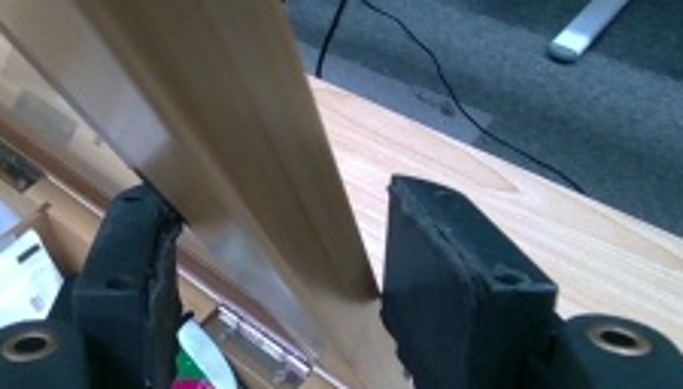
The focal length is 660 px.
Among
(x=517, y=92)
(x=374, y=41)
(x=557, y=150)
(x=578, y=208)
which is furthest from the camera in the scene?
(x=374, y=41)

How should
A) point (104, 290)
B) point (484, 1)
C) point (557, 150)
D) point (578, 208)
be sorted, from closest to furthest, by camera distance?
1. point (104, 290)
2. point (578, 208)
3. point (557, 150)
4. point (484, 1)

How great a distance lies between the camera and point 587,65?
64.64 inches

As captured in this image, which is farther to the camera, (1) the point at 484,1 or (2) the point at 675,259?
(1) the point at 484,1

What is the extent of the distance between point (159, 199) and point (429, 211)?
0.038m

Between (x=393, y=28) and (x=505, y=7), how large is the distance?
0.317 m

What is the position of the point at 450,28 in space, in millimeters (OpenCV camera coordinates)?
(264, -413, 1708)

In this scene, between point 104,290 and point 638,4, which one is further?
point 638,4

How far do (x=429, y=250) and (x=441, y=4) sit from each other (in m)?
1.780

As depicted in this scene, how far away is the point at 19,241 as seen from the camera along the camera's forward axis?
0.773 feet

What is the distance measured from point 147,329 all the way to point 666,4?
2043 millimetres

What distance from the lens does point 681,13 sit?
1.832 metres

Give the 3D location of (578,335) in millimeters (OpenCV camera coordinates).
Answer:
(24, 15, 74)

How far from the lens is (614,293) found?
0.342 metres

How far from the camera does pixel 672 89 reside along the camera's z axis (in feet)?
5.262

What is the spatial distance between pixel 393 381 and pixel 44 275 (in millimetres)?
144

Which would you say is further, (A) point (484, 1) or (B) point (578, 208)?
(A) point (484, 1)

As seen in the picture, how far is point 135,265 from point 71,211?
18.8 centimetres

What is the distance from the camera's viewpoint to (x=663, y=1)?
1.866 m

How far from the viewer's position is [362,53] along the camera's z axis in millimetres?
1606

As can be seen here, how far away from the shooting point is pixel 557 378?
7.5 cm

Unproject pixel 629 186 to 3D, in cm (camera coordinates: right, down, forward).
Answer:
(54.1, -1.6, 137.4)

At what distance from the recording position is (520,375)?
79 mm
